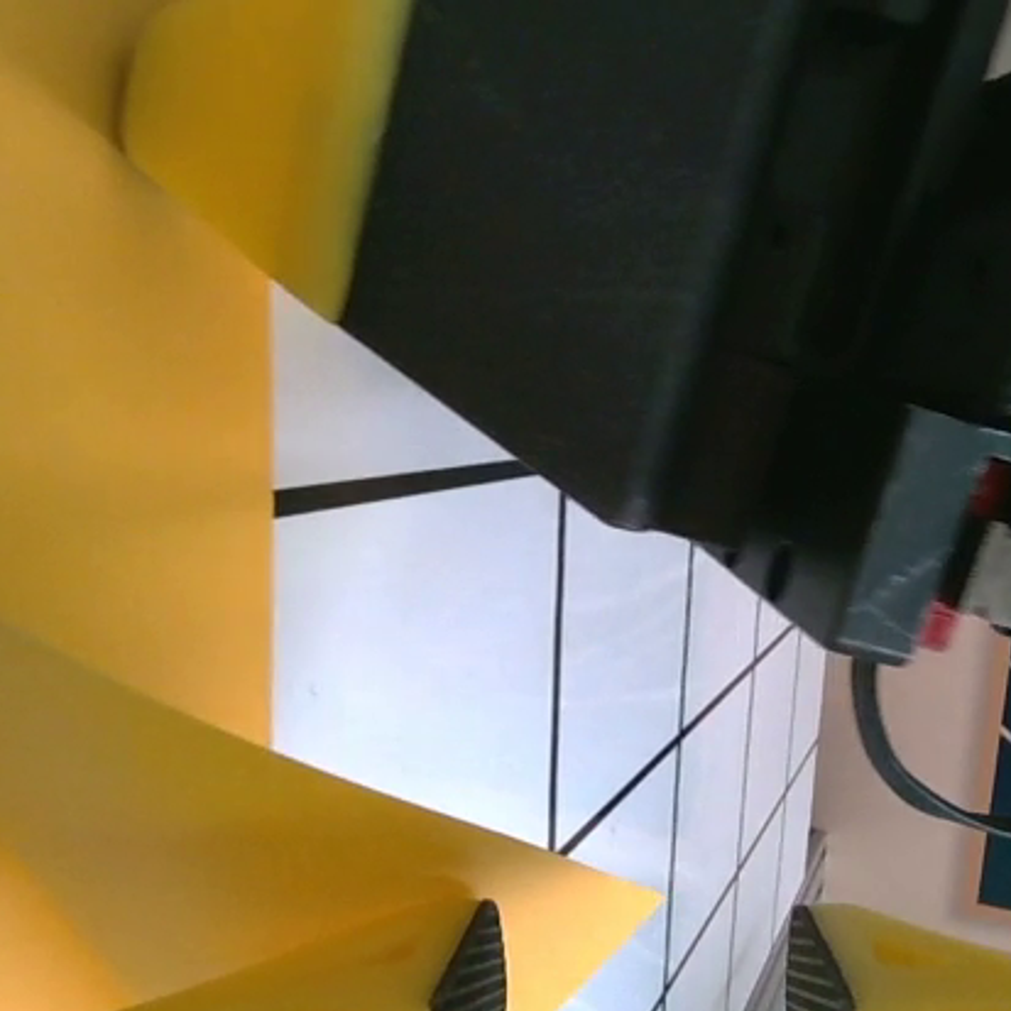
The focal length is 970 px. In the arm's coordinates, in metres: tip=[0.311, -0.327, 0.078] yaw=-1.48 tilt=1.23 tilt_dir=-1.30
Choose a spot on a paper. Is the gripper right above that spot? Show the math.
Paper: pixel (74, 490)
Where the gripper would land: (115, 821)
Gap right in the picture ≈ 0.002 m
Gap up in the picture ≈ 0.040 m
Picture right, in the arm's axes = (cos(yaw), sin(yaw)) = (cos(-1.48), sin(-1.48)) = (0.091, -0.996)
Picture up, in the arm's axes = (-sin(yaw), cos(yaw)) = (0.996, 0.091)
Move = gap right × picture right + gap up × picture up = 0.002 × (0.091, -0.996) + 0.040 × (0.996, 0.091) = (0.040, 0.002) m
Target = tip + move = (0.311, -0.327) + (0.040, 0.002) = (0.351, -0.325) m
Length of the move = √(0.040² + 0.002²) = 0.040 m
Lined up (within 0.02 m)? 0.040 ≥ 0.02, so no
